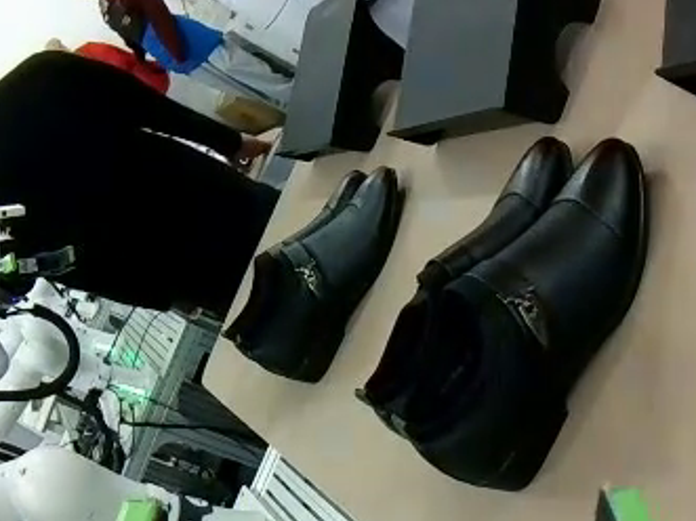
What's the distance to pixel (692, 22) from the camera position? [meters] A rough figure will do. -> 0.46 m
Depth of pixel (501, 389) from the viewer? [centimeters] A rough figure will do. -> 47 cm
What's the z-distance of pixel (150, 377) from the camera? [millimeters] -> 2203 mm
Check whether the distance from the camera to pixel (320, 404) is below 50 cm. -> no
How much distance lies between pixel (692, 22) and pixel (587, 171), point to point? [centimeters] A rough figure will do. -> 14 cm
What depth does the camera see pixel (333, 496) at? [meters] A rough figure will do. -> 0.72 m
